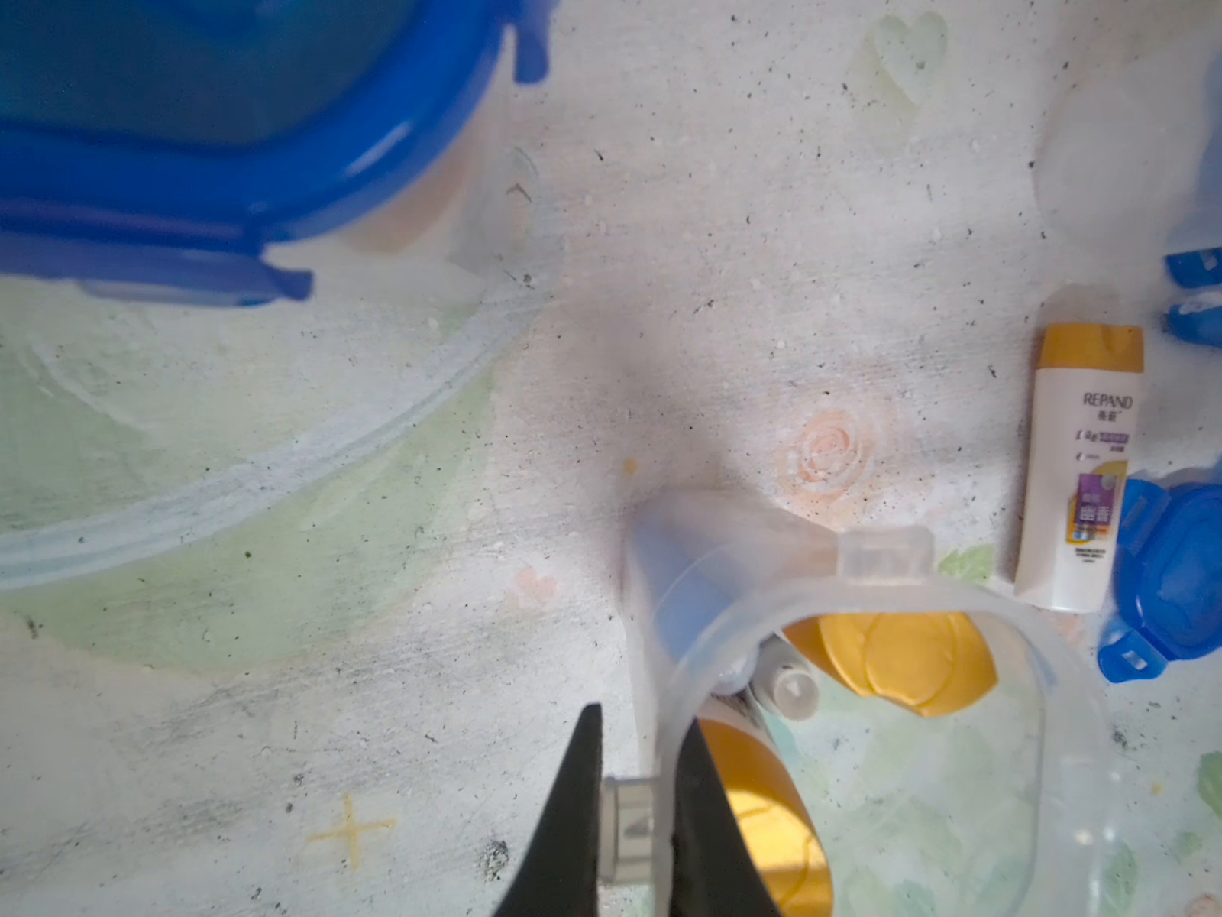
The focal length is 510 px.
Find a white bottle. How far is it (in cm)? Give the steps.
Pixel: (1087, 377)
Endpoints: (1064, 610), (1095, 324)
Apparent size = √((1095 − 1064)² + (610 − 324)²) = 288 px
Physical size ≈ 11.8 cm
Depth = focal length × physical size / apparent size = 510 × 11.8 / 288 = 20.9 cm
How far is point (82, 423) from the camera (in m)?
0.174
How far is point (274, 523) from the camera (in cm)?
18.8
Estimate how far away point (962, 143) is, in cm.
21.9
